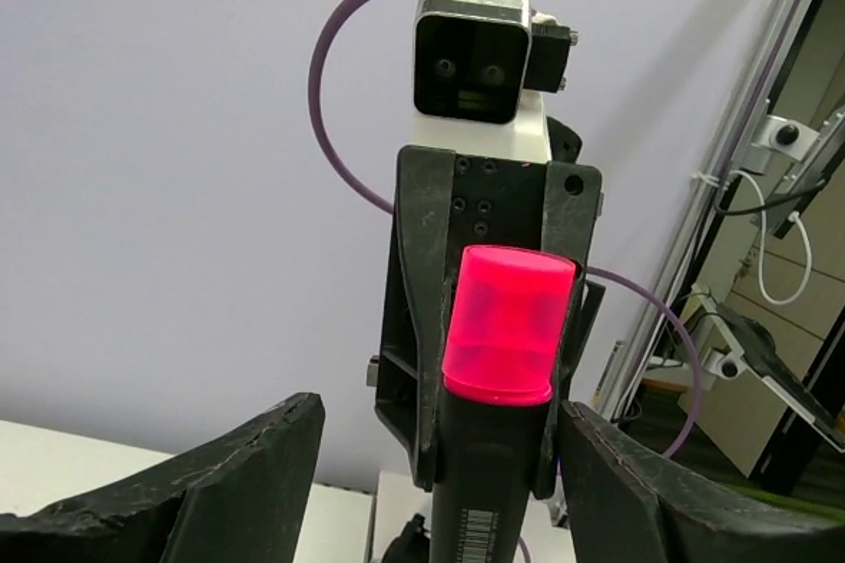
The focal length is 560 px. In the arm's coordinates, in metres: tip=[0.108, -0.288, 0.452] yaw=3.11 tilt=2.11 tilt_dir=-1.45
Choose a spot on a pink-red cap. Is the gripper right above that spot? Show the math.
Pink-red cap: pixel (513, 292)
Spot straight below the gripper: (435, 411)
Gap right in the image ≈ 0.009 m
Gap up in the image ≈ -0.016 m, after correcting for the viewing angle (in raw pixels, the point is above the landing spot)
Image right, in the arm's axes = (cos(yaw), sin(yaw)) = (cos(3.11), sin(3.11)) = (-1.000, 0.032)
Image up, in the arm's axes = (-sin(yaw), cos(yaw)) = (-0.032, -1.000)
Move = gap right × image right + gap up × image up = 0.009 × (-1.000, 0.032) + (-0.016) × (-0.032, -1.000) = (-0.008, 0.016) m
New position = tip + move = (0.108, -0.288) + (-0.008, 0.016) = (0.100, -0.272) m
Distance to move = √((-0.008)² + 0.016²) = 0.018 m
Lined up (within 0.02 m)? 0.018 < 0.02, so yes
